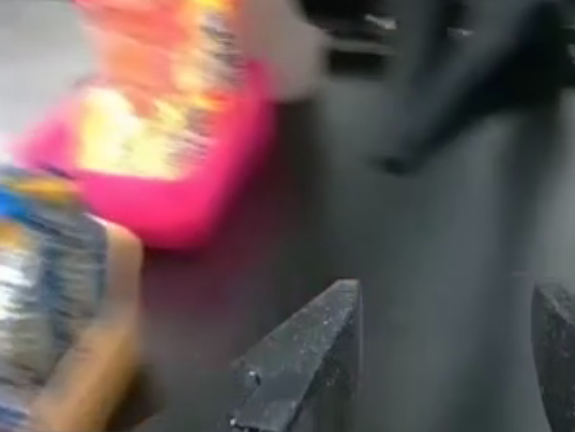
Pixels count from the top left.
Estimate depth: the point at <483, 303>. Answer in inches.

roughly 15 in

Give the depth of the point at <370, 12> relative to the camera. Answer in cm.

roughly 28 cm

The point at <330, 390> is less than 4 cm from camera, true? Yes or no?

no

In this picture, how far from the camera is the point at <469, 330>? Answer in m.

roughly 0.37 m

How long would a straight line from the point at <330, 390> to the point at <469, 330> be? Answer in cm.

roughly 31 cm

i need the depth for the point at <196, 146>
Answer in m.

roughly 0.48 m

